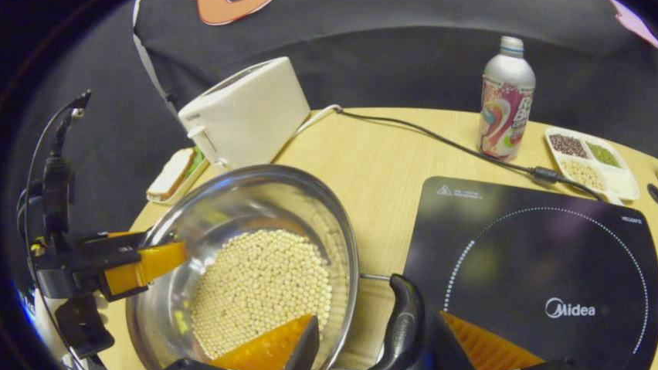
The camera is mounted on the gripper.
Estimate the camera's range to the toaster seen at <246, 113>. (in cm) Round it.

The depth of the toaster seen at <246, 113> is 34 centimetres.

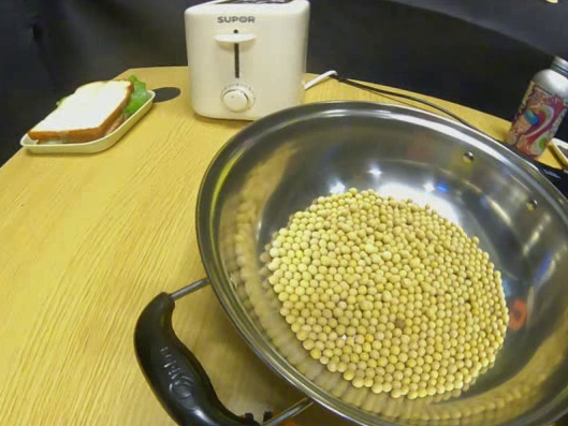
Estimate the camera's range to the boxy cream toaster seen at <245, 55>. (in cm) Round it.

The depth of the boxy cream toaster seen at <245, 55> is 30 centimetres.

